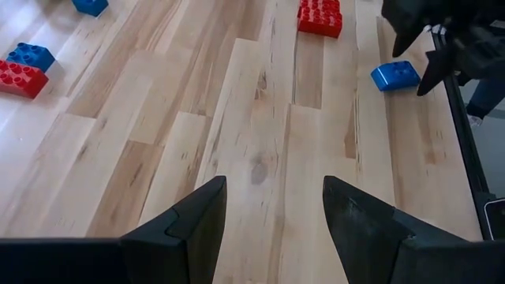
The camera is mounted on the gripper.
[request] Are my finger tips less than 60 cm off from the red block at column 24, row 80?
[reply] yes
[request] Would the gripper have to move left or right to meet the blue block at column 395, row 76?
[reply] right
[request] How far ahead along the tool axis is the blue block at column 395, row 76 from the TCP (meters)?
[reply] 0.261 m
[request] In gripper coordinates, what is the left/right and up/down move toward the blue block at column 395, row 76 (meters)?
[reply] right by 0.182 m, then up by 0.025 m
